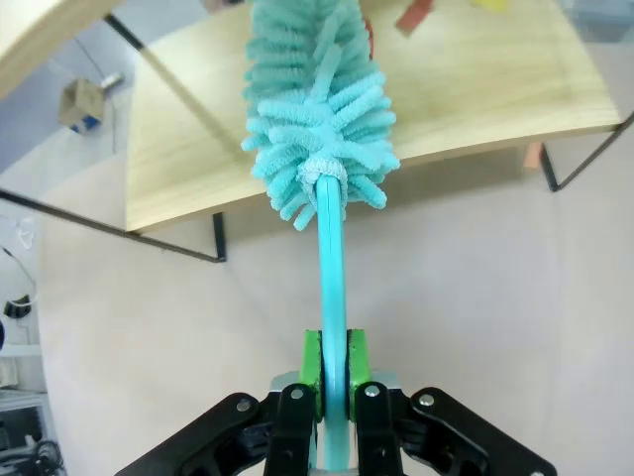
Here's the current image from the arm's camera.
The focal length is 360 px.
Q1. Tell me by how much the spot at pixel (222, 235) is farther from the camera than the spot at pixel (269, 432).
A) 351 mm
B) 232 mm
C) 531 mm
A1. A)

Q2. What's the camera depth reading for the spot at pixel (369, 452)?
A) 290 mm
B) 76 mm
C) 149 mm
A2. B)

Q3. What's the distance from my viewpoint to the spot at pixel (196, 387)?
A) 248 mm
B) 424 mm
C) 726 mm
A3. B)

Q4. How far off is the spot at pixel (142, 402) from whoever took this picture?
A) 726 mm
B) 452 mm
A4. B)

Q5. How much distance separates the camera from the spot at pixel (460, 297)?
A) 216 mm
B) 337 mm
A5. B)

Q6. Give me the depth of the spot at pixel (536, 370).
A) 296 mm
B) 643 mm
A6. A)

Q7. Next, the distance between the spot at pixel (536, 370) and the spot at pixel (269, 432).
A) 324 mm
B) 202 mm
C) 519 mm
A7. A)

